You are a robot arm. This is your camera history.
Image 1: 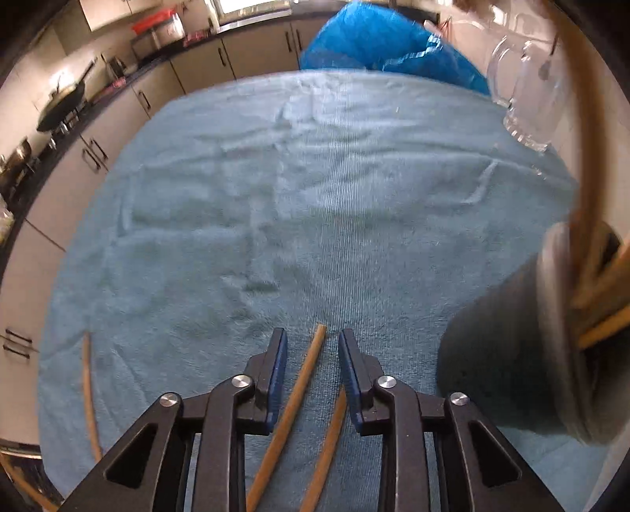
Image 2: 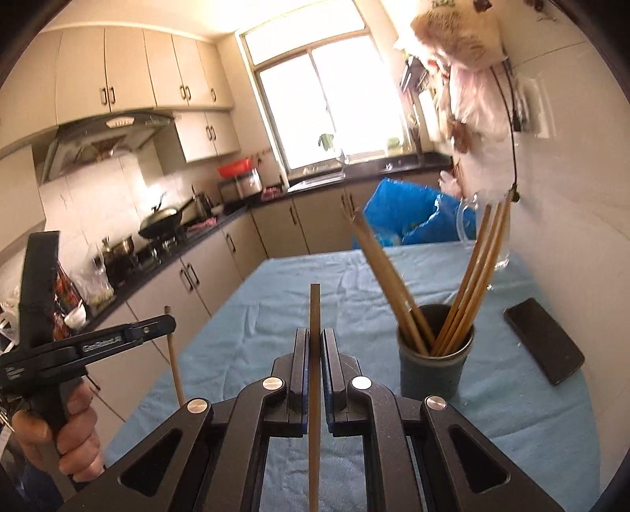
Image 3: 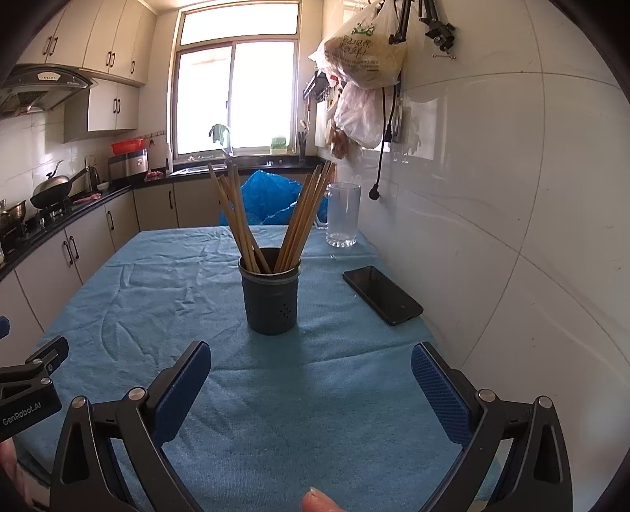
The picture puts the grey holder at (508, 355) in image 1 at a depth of 53 millimeters.
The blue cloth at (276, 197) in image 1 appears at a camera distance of 179 millimeters.
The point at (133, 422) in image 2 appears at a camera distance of 278 millimeters.
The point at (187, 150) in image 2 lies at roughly 1436 millimeters from the camera.
